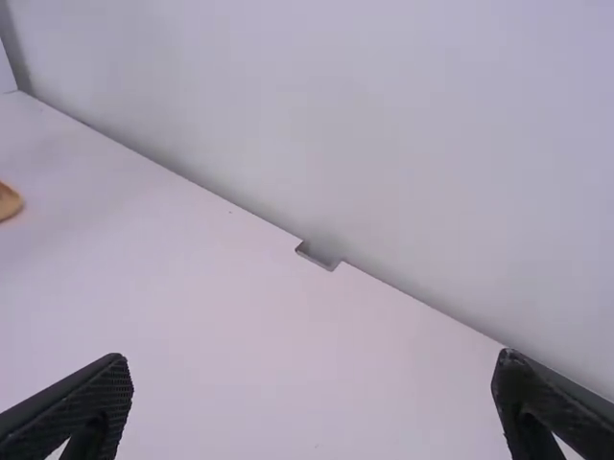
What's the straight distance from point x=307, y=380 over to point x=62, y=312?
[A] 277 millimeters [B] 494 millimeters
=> [A] 277 millimeters
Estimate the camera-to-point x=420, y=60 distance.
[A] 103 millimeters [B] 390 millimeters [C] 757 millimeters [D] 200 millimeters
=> [B] 390 millimeters
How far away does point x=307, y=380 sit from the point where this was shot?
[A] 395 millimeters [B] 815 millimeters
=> [A] 395 millimeters
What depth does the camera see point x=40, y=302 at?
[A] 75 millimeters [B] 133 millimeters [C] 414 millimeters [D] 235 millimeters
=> [C] 414 millimeters
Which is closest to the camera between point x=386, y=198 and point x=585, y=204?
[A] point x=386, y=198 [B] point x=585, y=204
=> [B] point x=585, y=204
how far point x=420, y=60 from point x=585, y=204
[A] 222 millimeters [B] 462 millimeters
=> [A] 222 millimeters
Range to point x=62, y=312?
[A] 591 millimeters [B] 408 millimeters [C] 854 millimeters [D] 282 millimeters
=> [B] 408 millimeters
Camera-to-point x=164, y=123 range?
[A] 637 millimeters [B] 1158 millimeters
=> [A] 637 millimeters
